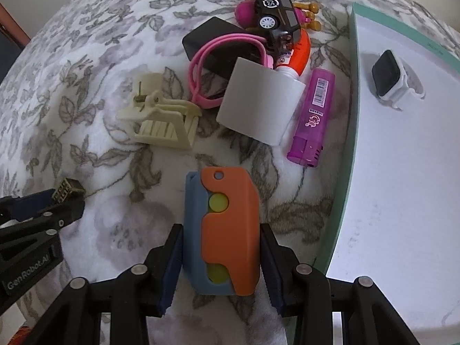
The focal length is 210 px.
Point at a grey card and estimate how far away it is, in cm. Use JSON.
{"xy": [258, 101], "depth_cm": 11.3}
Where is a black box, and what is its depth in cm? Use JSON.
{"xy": [213, 32], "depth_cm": 14.4}
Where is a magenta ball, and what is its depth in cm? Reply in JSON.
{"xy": [247, 12], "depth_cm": 14.5}
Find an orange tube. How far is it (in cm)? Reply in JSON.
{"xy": [300, 56], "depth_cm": 13.4}
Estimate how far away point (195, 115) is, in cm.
15.0
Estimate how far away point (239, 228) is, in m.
0.106
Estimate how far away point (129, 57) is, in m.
0.199
